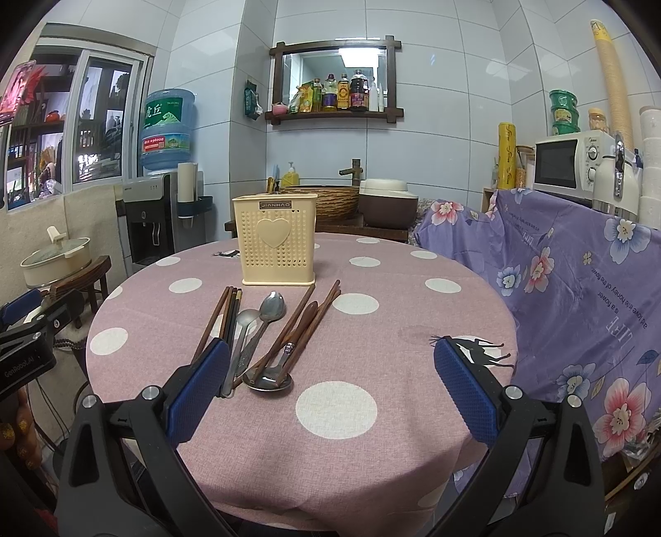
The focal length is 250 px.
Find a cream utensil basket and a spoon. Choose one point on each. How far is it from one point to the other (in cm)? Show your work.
Cream utensil basket: pixel (274, 224), depth ≈ 40.8 cm
Spoon: pixel (246, 316), depth ≈ 33.6 cm
Offset in the image plane ≈ 14.0 cm
Depth offset = 40.8 - 33.6 = 7.2 cm
Distance = √(offset in the image plane² + depth offset²) = √(14.0² + 7.2²) = 15.7 cm
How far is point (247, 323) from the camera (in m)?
0.321
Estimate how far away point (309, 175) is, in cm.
139.8
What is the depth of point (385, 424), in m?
0.180
